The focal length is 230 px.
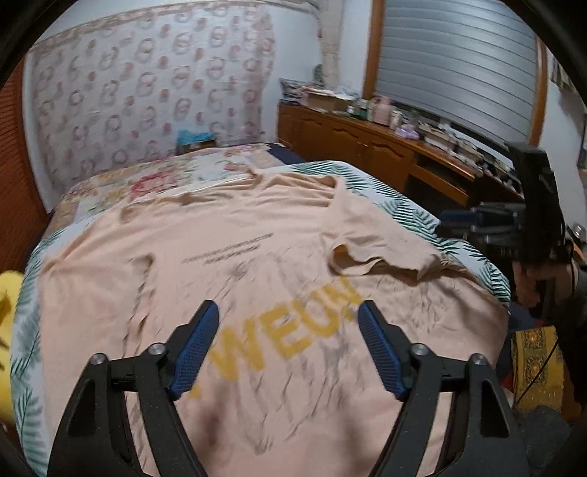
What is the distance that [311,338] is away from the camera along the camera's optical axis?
0.174 m

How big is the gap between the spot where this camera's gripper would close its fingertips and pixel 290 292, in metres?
0.078

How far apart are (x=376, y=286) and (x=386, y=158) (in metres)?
1.323

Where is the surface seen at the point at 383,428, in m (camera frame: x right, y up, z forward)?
(0.070, -0.131, 0.114)

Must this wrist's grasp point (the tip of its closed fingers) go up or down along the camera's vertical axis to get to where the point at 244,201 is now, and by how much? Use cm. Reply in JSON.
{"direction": "up", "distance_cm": 10.1}

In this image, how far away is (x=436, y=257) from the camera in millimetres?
235

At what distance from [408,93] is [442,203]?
0.953 meters

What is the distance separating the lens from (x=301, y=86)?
1709mm

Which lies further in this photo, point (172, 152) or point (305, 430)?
point (172, 152)

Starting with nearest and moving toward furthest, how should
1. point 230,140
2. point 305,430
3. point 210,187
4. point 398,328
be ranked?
point 398,328 < point 305,430 < point 210,187 < point 230,140

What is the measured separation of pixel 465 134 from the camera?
1085 millimetres

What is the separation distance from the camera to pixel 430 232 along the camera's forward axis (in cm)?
31.9

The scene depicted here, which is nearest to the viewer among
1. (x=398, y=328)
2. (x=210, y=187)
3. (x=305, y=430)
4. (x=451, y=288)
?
(x=398, y=328)

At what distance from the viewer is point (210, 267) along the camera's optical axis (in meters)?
0.222

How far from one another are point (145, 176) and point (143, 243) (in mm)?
1026

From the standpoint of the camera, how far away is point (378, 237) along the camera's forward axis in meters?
0.278

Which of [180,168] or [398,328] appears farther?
[180,168]

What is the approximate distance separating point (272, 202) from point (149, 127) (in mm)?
1807

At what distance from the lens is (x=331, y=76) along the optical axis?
5.512ft

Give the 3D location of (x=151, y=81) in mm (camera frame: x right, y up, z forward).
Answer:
(-1071, 1309, 1182)

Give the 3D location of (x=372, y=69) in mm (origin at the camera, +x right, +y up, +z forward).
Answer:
(749, 1562, 1439)

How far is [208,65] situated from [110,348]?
206.7cm

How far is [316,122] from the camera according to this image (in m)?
1.644

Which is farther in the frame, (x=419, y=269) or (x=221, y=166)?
(x=221, y=166)

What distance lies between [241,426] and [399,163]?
4.750 feet

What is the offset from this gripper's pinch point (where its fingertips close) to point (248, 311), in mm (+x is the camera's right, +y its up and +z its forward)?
(-34, -20, 58)

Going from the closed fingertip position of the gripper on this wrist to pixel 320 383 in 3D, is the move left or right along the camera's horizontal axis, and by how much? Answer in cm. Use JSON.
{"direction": "right", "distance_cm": 2.4}
